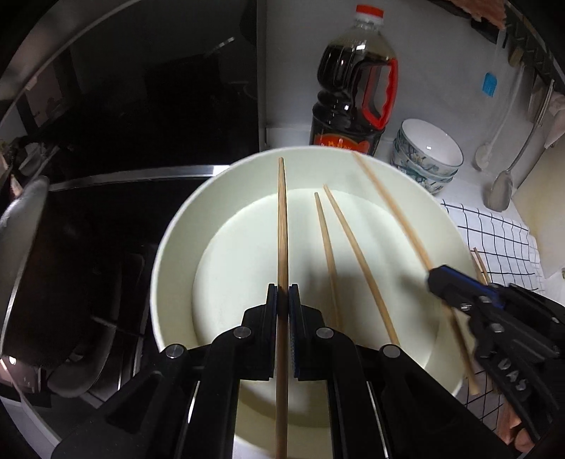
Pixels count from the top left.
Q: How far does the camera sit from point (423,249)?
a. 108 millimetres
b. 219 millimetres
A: b
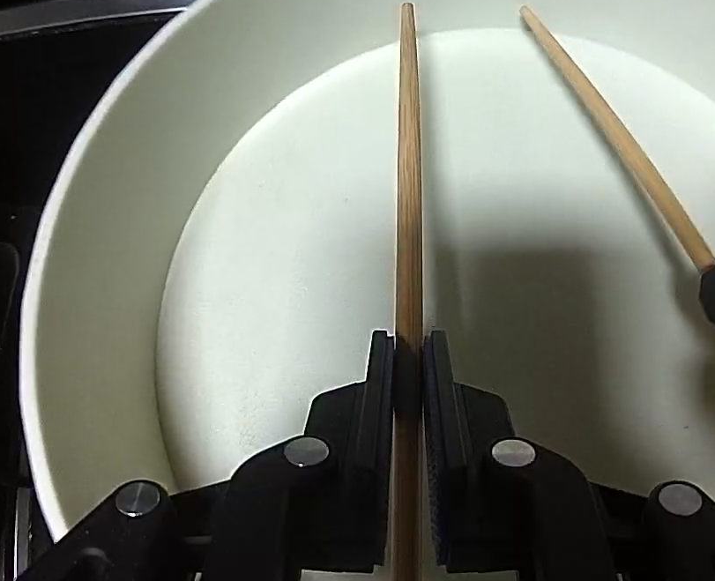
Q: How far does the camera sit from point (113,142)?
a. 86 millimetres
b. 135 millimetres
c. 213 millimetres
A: b
